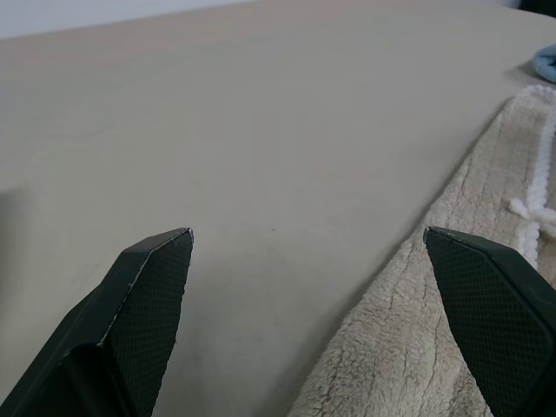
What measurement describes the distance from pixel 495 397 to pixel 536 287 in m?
0.025

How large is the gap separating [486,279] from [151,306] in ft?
0.238

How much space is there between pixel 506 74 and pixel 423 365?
1.292 ft

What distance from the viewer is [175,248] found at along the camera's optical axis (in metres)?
0.091

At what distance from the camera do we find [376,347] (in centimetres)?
13.7

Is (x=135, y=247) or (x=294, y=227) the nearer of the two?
(x=135, y=247)

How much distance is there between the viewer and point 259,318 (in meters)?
0.159

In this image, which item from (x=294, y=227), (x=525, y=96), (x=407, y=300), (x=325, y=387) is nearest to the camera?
(x=325, y=387)

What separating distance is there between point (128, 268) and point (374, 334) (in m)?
0.108

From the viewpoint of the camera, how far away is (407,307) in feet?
0.502

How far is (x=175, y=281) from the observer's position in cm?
9.0

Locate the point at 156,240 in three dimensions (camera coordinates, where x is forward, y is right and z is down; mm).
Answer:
(87, -31, 7)

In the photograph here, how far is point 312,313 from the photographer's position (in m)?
0.159

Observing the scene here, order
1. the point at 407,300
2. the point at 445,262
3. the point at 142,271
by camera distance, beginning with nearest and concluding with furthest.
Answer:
1. the point at 142,271
2. the point at 445,262
3. the point at 407,300

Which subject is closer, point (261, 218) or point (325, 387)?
point (325, 387)

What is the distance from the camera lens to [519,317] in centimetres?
6.3

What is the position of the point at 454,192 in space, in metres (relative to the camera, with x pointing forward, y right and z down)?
(0.215, 0.112, -0.012)

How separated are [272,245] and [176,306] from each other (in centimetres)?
10.6

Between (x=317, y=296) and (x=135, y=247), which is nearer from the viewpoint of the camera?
(x=135, y=247)

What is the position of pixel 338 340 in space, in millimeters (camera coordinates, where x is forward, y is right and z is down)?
(139, 25, 53)

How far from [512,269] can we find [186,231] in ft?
0.270

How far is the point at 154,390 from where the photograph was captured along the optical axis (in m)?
0.073

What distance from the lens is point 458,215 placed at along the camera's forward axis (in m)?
0.200
